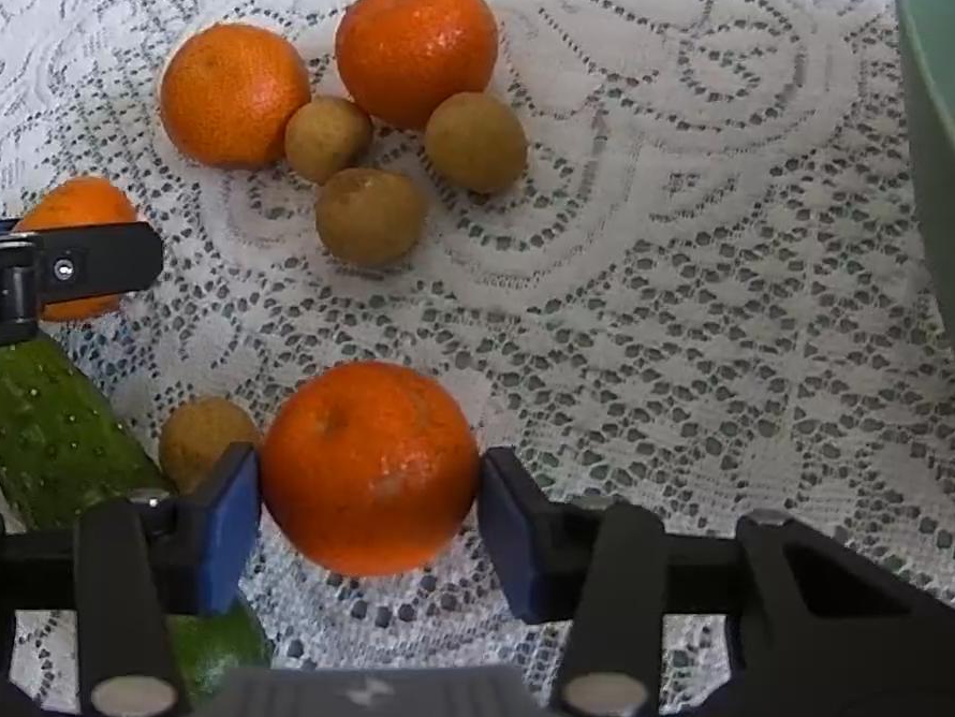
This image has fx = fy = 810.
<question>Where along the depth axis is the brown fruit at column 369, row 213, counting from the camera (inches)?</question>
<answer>Approx. 7.9 in</answer>
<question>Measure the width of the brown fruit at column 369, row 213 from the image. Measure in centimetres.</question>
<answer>Approx. 2.8 cm</answer>
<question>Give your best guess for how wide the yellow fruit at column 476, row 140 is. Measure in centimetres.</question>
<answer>Approx. 2.7 cm</answer>
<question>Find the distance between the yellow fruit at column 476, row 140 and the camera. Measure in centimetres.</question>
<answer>Approx. 20.2 cm</answer>
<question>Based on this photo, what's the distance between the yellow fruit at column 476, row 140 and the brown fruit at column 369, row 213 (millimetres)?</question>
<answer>Approx. 33 mm</answer>
